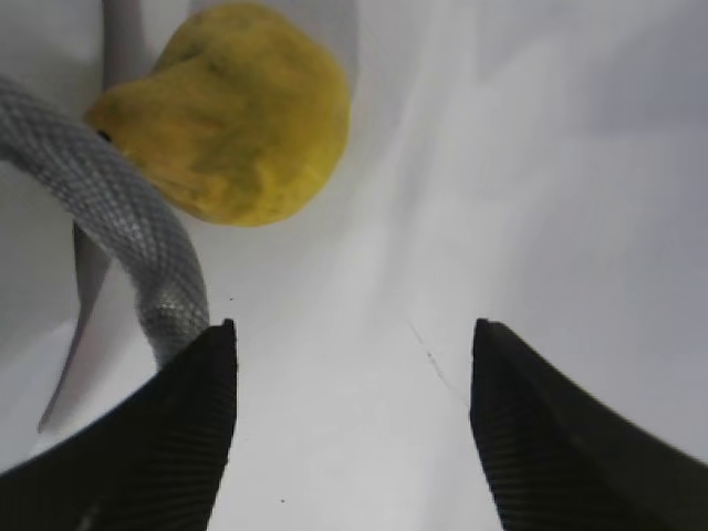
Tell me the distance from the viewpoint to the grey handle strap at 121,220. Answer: That's 11.2 cm.
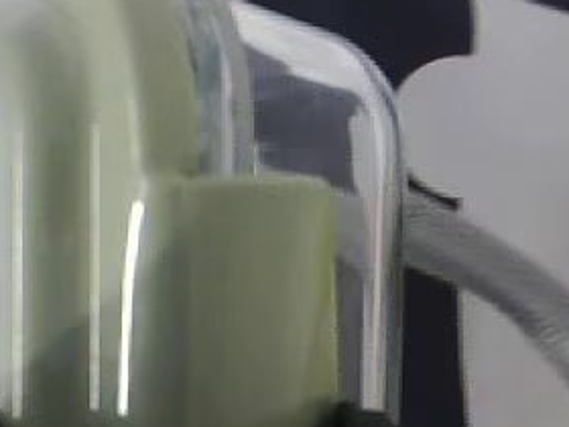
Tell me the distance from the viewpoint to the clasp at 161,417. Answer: That's 9.7 cm.
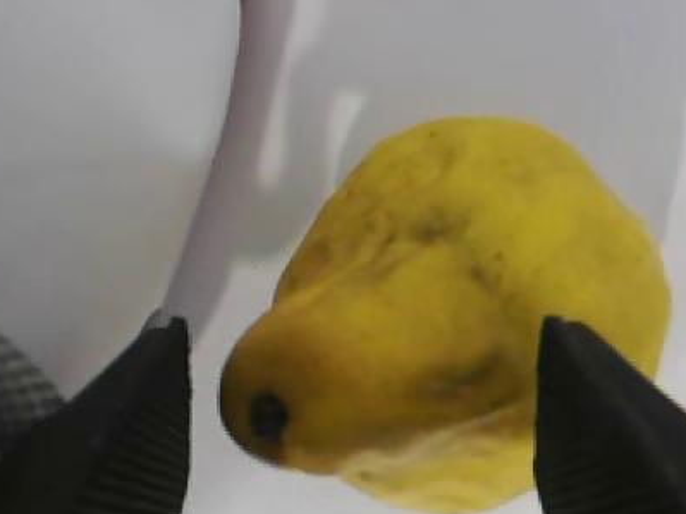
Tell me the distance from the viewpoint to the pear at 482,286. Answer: That's 12.3 cm.
